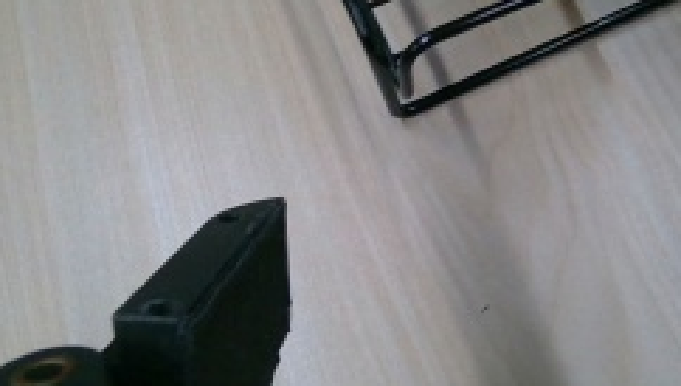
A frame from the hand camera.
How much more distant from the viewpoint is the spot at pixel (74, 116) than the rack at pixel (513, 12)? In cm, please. Close to 4.2 centimeters.
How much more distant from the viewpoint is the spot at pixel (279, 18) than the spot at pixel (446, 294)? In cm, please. Close to 4.4 centimeters.
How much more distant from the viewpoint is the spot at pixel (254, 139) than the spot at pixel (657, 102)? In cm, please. Close to 2.9 centimeters.
